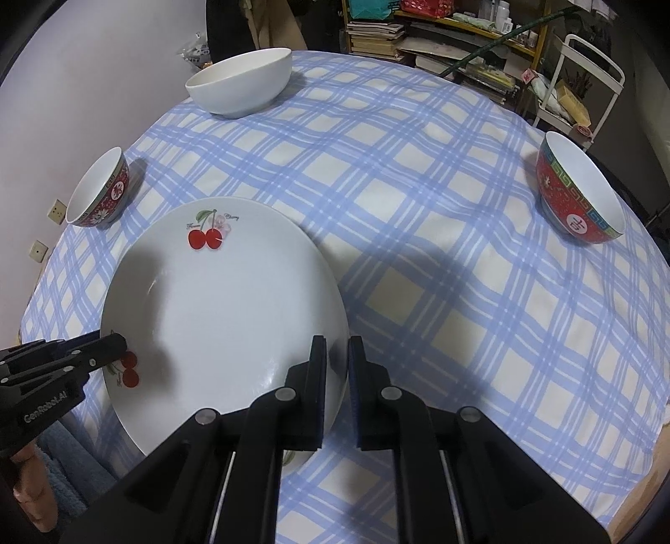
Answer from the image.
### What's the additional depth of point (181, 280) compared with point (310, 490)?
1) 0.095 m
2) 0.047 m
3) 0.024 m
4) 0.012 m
2

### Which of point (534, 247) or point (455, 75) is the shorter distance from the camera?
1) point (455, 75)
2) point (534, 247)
2

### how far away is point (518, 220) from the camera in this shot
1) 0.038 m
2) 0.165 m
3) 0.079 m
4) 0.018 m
2

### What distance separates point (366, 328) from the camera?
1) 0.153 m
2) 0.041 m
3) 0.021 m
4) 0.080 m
1

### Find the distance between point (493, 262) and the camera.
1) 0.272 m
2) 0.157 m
2

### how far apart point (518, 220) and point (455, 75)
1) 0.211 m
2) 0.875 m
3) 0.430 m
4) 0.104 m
2

